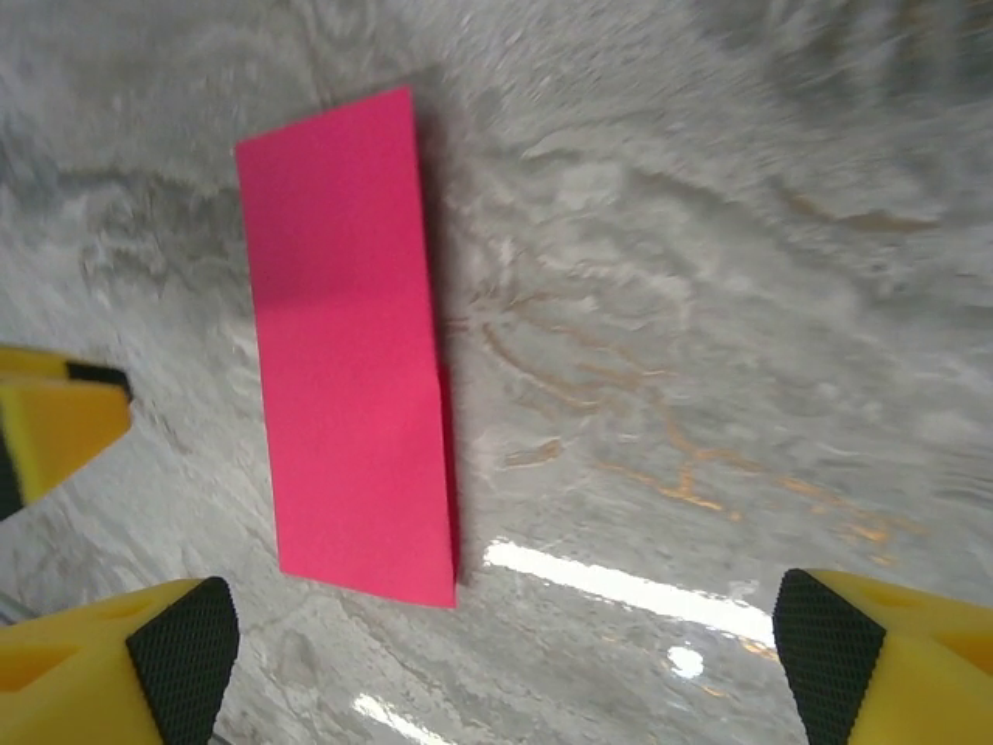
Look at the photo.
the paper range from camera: 24 cm
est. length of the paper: 19 cm
